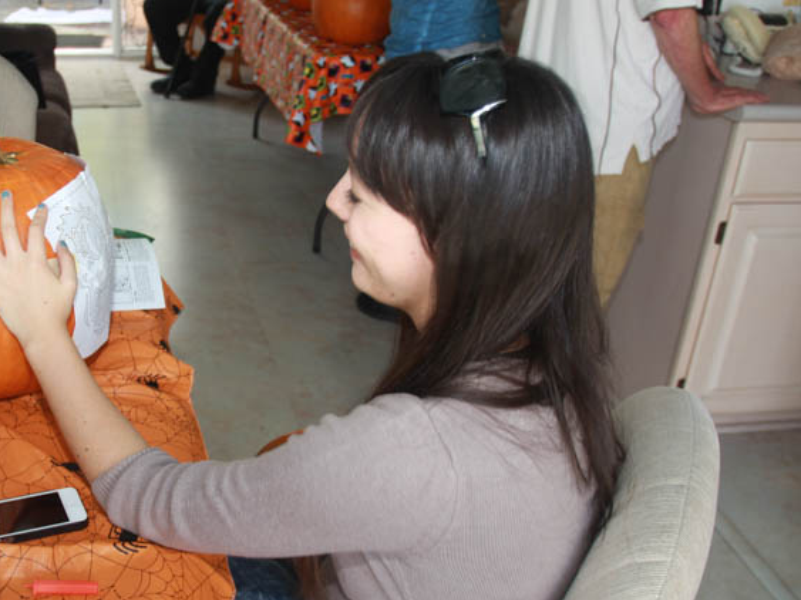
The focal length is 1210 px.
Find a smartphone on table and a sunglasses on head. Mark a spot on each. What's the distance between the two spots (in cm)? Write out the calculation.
Smartphone on table: pixel (40, 515), depth ≈ 156.9 cm
Sunglasses on head: pixel (473, 90), depth ≈ 149.9 cm
Offset in the image plane ≈ 76.8 cm
Depth offset = 156.9 − 149.9 = 7.0 cm
Total distance = √(offset in the image plane² + depth offset²) = √(76.8² + 7.0²) = 77.1 cm
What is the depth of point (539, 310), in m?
1.585
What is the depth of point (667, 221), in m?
3.503
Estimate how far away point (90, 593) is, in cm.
147.4
